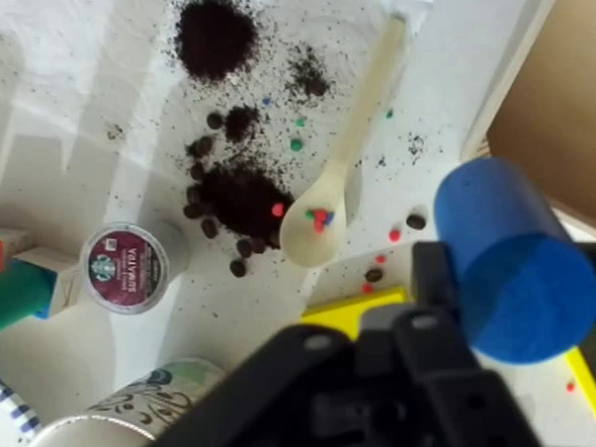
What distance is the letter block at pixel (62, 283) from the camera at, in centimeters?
About 43.2 cm from the camera.

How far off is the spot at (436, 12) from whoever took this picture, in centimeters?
The camera is 37.9 cm from the spot at (436, 12).

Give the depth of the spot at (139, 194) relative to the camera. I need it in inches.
Looks like 17.2 in.

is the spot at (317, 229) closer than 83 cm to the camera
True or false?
true

